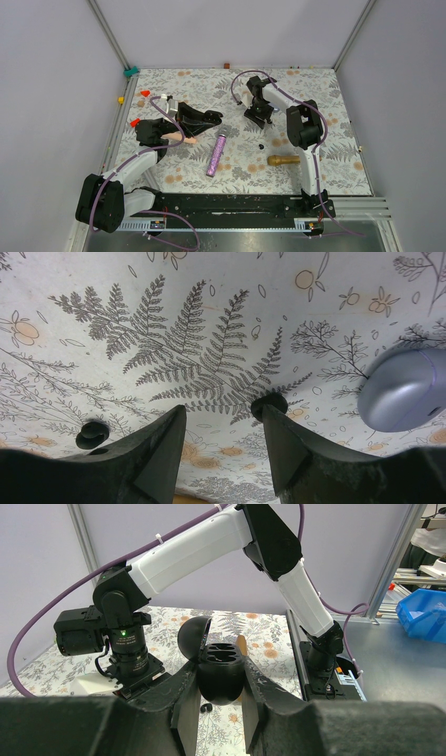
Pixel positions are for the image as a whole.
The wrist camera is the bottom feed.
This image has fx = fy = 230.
(1) Please tell me the depth of the black charging case at x=221, y=676 as seen from the camera. (in centimetres)
Solution: around 11 cm
(2) Do you think the spot at x=320, y=550 or the spot at x=211, y=706 is closer to the camera?
Solution: the spot at x=211, y=706
(3) Does the spot at x=194, y=701 lie farther from the camera than the spot at x=111, y=657? Return a boolean.
Solution: false
(4) How far is the spot at x=304, y=648 to the black charging case at x=221, y=676? (in centimetres)
Solution: around 58 cm
(5) Give me the depth of the spot at x=304, y=648. (in centimetres)
Solution: around 64 cm
(6) Tell me the distance from the viewpoint to the spot at x=182, y=548. (in centimetres)
Solution: around 31 cm
(7) How far away does the spot at x=19, y=526 sit from the point where this was shot? (in centimetres)
Solution: around 57 cm
